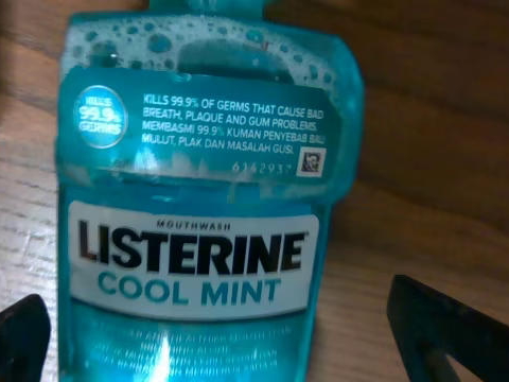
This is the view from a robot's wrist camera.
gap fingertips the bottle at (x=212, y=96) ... 6 cm
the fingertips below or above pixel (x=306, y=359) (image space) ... above
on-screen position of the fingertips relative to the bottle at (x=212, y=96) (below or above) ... below
